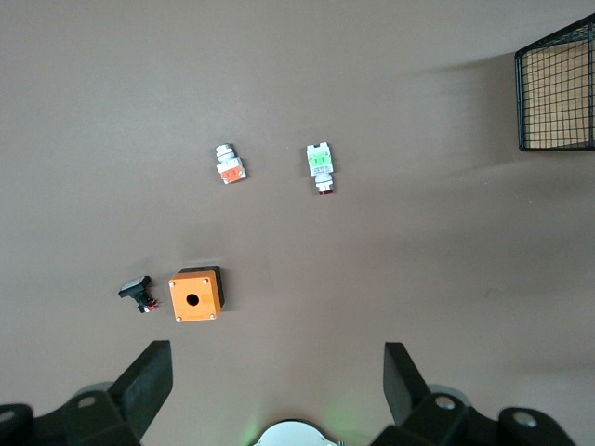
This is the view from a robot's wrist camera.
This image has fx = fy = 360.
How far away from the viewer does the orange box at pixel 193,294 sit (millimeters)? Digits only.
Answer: 615
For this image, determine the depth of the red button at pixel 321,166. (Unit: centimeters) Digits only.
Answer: 58.9
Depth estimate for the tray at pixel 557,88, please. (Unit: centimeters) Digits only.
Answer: 52.6
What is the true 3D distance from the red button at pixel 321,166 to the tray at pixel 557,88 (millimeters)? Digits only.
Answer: 366
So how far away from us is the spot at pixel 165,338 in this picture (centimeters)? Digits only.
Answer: 69.8
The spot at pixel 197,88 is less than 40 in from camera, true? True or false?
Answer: True
